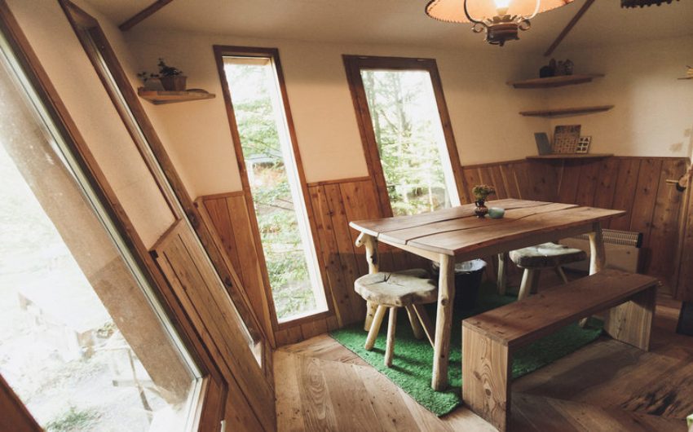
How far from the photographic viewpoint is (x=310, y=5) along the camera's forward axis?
2.37 meters

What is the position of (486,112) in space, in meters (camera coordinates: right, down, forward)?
(1.48, -1.10, 3.66)

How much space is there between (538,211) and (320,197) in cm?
163

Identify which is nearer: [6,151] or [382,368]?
[6,151]

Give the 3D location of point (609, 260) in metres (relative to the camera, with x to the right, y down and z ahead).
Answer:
(2.46, 0.42, 3.24)

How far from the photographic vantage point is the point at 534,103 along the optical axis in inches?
156

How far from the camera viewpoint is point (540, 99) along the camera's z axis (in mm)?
3982

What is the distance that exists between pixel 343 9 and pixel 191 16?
1032 millimetres

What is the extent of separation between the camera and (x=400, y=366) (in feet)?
7.32

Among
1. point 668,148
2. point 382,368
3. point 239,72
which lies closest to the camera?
point 382,368

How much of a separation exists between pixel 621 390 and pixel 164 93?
310 cm

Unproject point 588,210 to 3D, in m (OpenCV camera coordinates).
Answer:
(1.69, -0.04, 2.42)

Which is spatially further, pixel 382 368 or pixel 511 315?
pixel 382 368

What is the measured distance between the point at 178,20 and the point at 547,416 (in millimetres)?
3179

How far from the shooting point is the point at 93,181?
3.43 feet

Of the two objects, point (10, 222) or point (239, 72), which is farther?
point (239, 72)

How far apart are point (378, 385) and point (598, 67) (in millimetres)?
3870

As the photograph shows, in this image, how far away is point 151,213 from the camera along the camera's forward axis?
1493 mm

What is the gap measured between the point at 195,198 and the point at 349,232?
1.21 meters

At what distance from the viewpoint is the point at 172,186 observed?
204 cm

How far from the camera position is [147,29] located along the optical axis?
2.33 metres

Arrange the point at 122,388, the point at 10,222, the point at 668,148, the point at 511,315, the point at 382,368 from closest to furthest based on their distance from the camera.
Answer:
1. the point at 10,222
2. the point at 122,388
3. the point at 511,315
4. the point at 382,368
5. the point at 668,148

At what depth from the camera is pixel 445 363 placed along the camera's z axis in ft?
6.36
